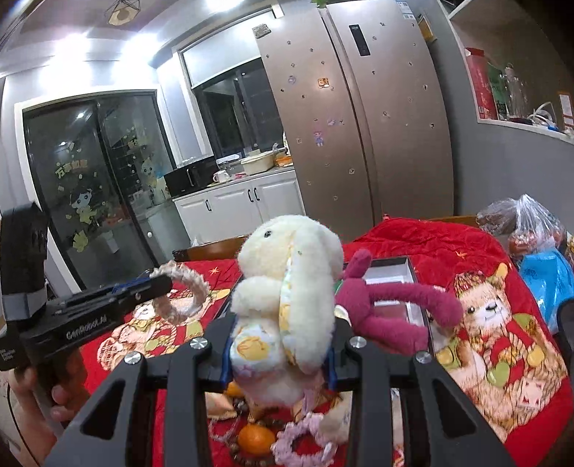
- What distance separates the cream plush rabbit seen at (288, 289) from the camera, in m? Number only.
= 0.085
- What distance separates the red blanket seen at (431, 237) from the camera, in m? Number only.
= 0.399
- What distance separates the point at (332, 368) from the camera, in m? Number only.
= 0.066
- What distance separates the magenta plush toy seen at (357, 302) from the camera, in m? Number only.
= 0.265
- What distance separates the box seen at (398, 274) from the camera, in m? Number only.
= 0.353
- What distance separates the point at (435, 221) from the camera, in m? Number only.
= 0.497
- How far is the point at (308, 199) from me, looking through this camera, in m? Number only.
= 1.281
- The point at (198, 154): more than 1.5 meters from the lens or not?
= yep
